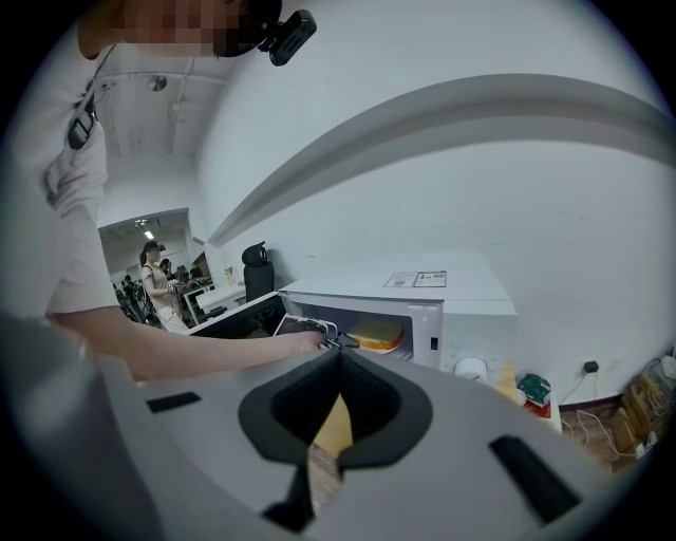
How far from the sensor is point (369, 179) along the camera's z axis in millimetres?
645

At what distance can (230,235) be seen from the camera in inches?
70.54

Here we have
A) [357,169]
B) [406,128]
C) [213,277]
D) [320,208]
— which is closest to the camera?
[406,128]

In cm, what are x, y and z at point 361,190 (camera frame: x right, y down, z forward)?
(9.6, -36.9, 68.1)

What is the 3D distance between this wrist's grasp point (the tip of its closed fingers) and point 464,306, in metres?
0.149

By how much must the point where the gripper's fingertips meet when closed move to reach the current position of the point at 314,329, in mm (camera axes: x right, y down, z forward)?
(-44, 59, 188)

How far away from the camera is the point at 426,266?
289mm

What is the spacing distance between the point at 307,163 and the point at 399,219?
577 millimetres

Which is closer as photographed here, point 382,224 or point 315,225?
point 382,224

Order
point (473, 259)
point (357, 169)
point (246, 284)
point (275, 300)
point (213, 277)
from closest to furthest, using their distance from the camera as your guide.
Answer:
point (473, 259) → point (275, 300) → point (357, 169) → point (246, 284) → point (213, 277)

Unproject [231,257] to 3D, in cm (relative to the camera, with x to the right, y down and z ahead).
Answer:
(-152.0, -19.4, 196.4)

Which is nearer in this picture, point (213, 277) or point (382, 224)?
point (382, 224)

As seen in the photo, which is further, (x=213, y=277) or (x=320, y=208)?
(x=213, y=277)

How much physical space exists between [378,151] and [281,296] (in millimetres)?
684

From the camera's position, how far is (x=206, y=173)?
1.580 m

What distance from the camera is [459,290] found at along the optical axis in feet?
0.591

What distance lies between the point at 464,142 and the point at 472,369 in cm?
68.7

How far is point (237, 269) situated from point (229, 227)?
0.573 metres

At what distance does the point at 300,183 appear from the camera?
2.892 ft

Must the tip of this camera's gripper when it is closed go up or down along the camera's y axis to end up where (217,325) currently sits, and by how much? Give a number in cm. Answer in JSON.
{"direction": "down", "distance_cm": 6.2}

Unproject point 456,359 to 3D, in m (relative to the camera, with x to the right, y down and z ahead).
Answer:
(0.142, 0.109, 0.155)

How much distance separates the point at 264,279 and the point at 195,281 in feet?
11.146

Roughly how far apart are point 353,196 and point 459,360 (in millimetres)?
736

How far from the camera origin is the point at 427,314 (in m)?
0.192

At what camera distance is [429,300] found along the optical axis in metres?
0.185

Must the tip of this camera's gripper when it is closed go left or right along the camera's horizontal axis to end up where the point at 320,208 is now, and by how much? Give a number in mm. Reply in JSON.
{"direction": "left", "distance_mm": 106}

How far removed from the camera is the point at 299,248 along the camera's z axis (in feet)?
3.427
